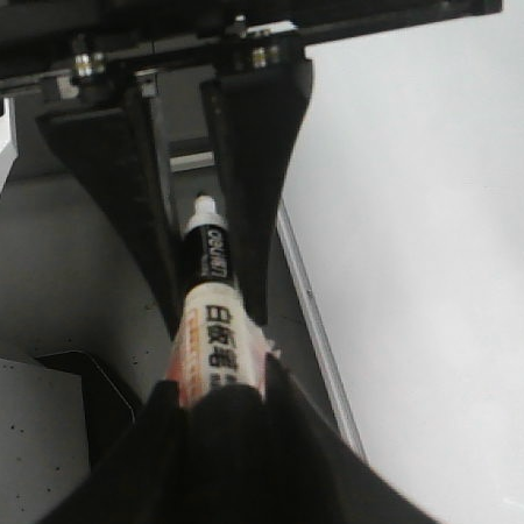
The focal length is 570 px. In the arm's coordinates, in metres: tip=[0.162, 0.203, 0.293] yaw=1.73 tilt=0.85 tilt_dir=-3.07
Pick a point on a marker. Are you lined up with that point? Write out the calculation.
Marker: at (212, 338)
Going straight down, the gripper lands at: (232, 423)
Offset right in the picture ≈ -0.004 m
Offset up in the picture ≈ 0.018 m
Picture right, in the arm's axes = (cos(yaw), sin(yaw)) = (cos(1.73), sin(1.73)) = (-0.159, 0.987)
Picture up, in the arm's axes = (-sin(yaw), cos(yaw)) = (-0.987, -0.159)
Move = offset right * picture right + offset up * picture up = -0.004 * (-0.159, 0.987) + 0.018 * (-0.987, -0.159) = (-0.017, -0.007) m
Target = tip + move = (0.162, 0.203) + (-0.017, -0.007) = (0.145, 0.196) m
Distance to move = sqrt((-0.017)^2 + (-0.007)^2) = 0.018 m
Lined up (within 0.02 m)? 0.018 < 0.02, so yes
